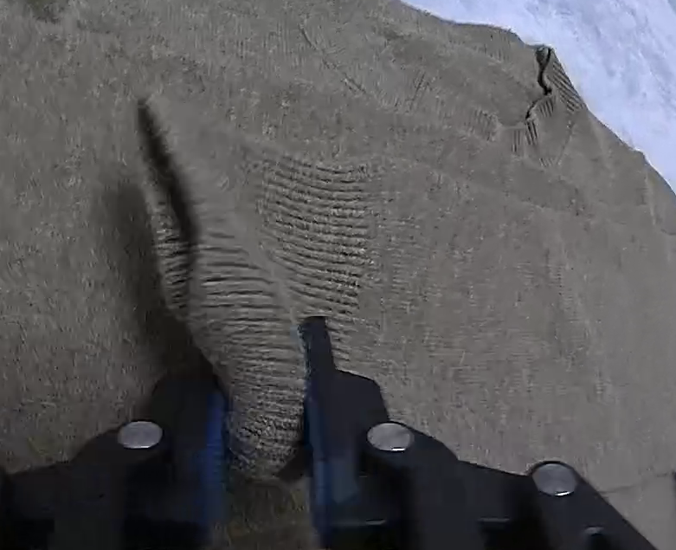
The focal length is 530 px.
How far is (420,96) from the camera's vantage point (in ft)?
0.62

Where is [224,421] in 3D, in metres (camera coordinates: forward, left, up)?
(0.092, 0.020, -0.027)

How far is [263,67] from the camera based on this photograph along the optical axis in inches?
6.23

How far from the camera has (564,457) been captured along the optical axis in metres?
0.19

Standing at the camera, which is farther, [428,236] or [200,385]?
[428,236]

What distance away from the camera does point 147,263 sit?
4.69 inches

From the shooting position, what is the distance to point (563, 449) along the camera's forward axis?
18.9 cm

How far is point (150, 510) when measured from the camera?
7.0cm

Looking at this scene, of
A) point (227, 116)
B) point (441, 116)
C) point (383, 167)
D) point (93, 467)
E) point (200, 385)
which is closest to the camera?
point (93, 467)

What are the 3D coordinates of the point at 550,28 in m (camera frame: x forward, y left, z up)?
(0.274, -0.130, 0.139)

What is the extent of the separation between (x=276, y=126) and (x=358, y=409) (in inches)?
3.46

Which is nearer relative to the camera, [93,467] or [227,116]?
[93,467]

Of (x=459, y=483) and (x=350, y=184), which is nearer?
(x=459, y=483)

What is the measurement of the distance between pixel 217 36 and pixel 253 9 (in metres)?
0.02

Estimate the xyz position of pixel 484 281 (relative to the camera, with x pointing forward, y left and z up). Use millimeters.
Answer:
(185, -52, -3)

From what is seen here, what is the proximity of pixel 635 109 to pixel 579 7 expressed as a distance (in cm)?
8.0

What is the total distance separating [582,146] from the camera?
25.6cm

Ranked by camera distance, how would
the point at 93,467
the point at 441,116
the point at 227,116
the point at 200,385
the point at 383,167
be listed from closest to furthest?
the point at 93,467 < the point at 200,385 < the point at 227,116 < the point at 383,167 < the point at 441,116

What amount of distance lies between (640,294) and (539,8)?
0.17 m

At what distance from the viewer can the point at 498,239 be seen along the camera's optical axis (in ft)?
0.64

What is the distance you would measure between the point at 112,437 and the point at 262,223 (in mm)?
69

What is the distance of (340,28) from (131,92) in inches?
3.49

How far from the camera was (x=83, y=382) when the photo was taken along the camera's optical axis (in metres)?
0.10
